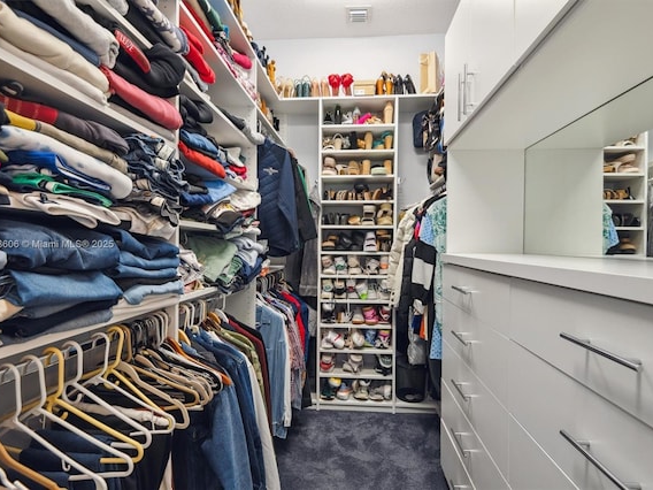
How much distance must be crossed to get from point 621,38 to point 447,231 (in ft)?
2.97

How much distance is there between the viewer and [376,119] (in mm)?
2420

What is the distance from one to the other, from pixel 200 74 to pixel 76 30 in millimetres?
568

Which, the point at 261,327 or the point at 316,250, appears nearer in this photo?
the point at 261,327

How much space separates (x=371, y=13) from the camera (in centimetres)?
228

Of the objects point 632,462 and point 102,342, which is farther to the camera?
point 102,342

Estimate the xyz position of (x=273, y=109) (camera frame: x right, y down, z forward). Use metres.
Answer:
(-0.42, -1.08, 2.56)

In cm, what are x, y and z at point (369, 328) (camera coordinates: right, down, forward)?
(32, 61, 232)

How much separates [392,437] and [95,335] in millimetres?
1817

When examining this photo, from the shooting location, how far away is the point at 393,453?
1787 mm

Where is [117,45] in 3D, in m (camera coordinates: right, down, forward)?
(-0.43, -0.41, 0.67)

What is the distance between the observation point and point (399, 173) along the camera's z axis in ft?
8.52

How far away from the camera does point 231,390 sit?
0.92 m

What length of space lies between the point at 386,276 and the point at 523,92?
1.47 meters

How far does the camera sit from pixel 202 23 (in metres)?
1.19

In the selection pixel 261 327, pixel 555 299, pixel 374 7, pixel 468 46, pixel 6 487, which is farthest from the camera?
pixel 374 7

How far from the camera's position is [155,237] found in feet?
2.83

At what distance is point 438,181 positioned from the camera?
6.65ft

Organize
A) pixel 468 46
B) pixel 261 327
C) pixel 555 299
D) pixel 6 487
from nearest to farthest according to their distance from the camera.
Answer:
pixel 6 487
pixel 555 299
pixel 468 46
pixel 261 327

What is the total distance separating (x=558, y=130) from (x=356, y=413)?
206 cm

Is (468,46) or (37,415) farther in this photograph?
(468,46)

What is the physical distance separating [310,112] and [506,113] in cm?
180

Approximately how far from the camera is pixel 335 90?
8.20 feet
